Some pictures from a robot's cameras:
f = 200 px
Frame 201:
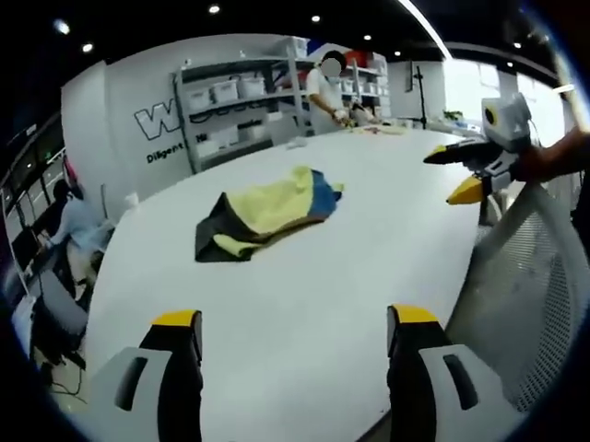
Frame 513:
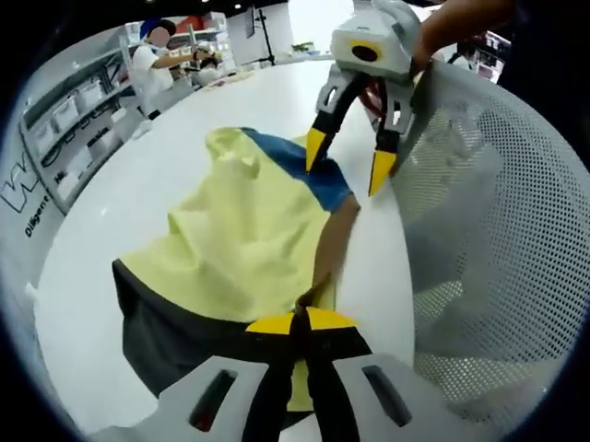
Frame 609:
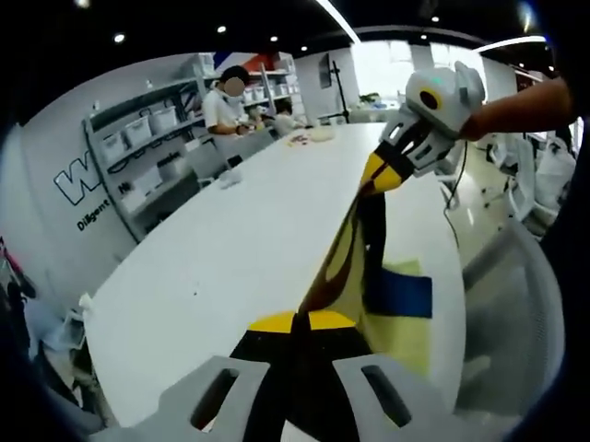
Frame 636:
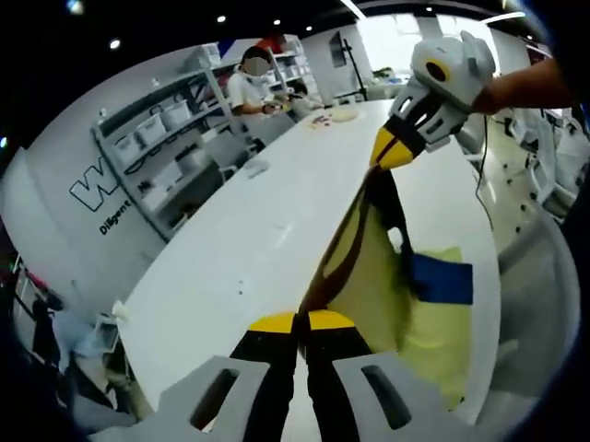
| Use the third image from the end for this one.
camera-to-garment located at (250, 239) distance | 177 millimetres |
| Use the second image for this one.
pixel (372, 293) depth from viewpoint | 140 millimetres |
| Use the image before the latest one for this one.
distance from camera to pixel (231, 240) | 576 millimetres |
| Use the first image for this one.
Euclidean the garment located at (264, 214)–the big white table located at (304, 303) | 238 millimetres |
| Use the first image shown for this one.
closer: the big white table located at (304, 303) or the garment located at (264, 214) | the big white table |
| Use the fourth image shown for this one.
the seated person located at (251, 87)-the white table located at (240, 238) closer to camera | the white table |
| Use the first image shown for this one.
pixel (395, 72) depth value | 3819 millimetres |
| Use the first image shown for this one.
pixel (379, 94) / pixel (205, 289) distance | 4713 millimetres |
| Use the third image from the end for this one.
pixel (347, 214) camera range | 188 millimetres |
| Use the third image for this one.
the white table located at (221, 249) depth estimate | 553 millimetres |
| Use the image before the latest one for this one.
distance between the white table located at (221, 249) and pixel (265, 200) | 273 millimetres |
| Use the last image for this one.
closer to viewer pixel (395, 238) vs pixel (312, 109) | pixel (395, 238) |
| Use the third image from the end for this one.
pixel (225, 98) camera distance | 653 millimetres |
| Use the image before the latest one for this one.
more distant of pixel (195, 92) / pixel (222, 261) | pixel (195, 92) |
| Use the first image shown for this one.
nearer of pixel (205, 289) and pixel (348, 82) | pixel (205, 289) |
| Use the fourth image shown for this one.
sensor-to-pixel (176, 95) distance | 1980 millimetres |
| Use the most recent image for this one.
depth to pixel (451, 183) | 464 millimetres |
